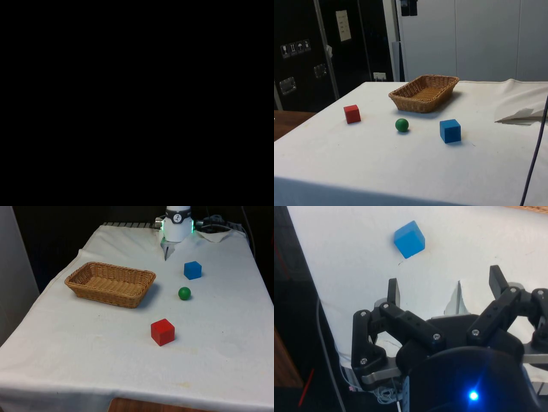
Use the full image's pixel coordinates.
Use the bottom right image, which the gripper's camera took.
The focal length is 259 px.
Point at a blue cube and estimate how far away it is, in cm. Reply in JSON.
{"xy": [410, 238], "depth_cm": 53.9}
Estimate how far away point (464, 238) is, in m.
0.587
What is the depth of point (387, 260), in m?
0.634
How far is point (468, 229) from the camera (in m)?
0.572
